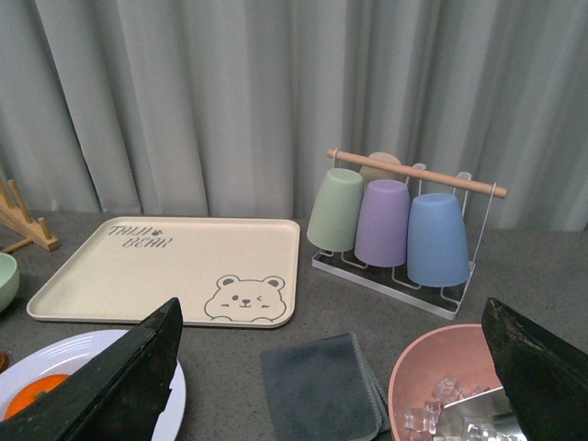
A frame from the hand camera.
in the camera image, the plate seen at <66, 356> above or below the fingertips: below
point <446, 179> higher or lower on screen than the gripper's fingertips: higher
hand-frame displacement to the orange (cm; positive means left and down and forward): (29.7, 27.9, 15.8)
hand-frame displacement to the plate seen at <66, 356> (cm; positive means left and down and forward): (27.4, 27.4, 21.2)
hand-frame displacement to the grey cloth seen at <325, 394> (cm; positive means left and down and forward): (-2.5, 28.6, 17.4)
